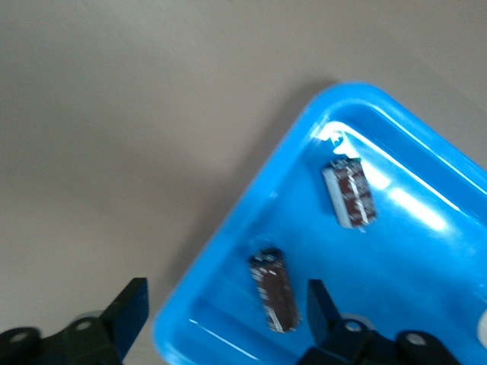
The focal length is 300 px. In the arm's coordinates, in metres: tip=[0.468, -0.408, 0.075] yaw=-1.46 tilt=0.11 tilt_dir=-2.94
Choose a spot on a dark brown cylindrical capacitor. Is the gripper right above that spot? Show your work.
Dark brown cylindrical capacitor: pixel (268, 266)
Going straight down, the gripper lands at: (231, 256)
Gap right in the image ≈ 0.027 m
Gap up in the image ≈ -0.009 m
Image right, in the arm's axes = (cos(yaw), sin(yaw)) = (cos(-1.46), sin(-1.46)) = (0.111, -0.994)
Image up, in the arm's axes = (-sin(yaw), cos(yaw)) = (0.994, 0.111)
Move = gap right × image right + gap up × image up = 0.027 × (0.111, -0.994) + (-0.009) × (0.994, 0.111) = (-0.006, -0.028) m
Target = tip + move = (0.468, -0.408) + (-0.006, -0.028) = (0.462, -0.436) m
Length of the move = √((-0.006)² + (-0.028)²) = 0.029 m
Lined up (within 0.02 m)? 0.029 ≥ 0.02, so no
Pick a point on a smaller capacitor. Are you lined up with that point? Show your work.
Smaller capacitor: pixel (345, 180)
Going straight down, the gripper lands at: (231, 256)
Gap right in the image ≈ 0.081 m
Gap up in the image ≈ 0.055 m
Image right, in the arm's axes = (cos(yaw), sin(yaw)) = (cos(-1.46), sin(-1.46)) = (0.111, -0.994)
Image up, in the arm's axes = (-sin(yaw), cos(yaw)) = (0.994, 0.111)
Move = gap right × image right + gap up × image up = 0.081 × (0.111, -0.994) + 0.055 × (0.994, 0.111) = (0.064, -0.074) m
Target = tip + move = (0.468, -0.408) + (0.064, -0.074) = (0.532, -0.482) m
Length of the move = √(0.064² + (-0.074)²) = 0.098 m
Lined up (within 0.02 m)? 0.098 ≥ 0.02, so no
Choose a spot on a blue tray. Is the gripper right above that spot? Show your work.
Blue tray: pixel (409, 271)
Going straight down, the gripper lands at: (231, 256)
Gap right in the image ≈ 0.150 m
Gap up in the image ≈ -0.030 m
Image right, in the arm's axes = (cos(yaw), sin(yaw)) = (cos(-1.46), sin(-1.46)) = (0.111, -0.994)
Image up, in the arm's axes = (-sin(yaw), cos(yaw)) = (0.994, 0.111)
Move = gap right × image right + gap up × image up = 0.150 × (0.111, -0.994) + (-0.030) × (0.994, 0.111) = (-0.013, -0.152) m
Target = tip + move = (0.468, -0.408) + (-0.013, -0.152) = (0.455, -0.560) m
Length of the move = √((-0.013)² + (-0.152)²) = 0.153 m
Lined up (within 0.02 m)? 0.153 ≥ 0.02, so no
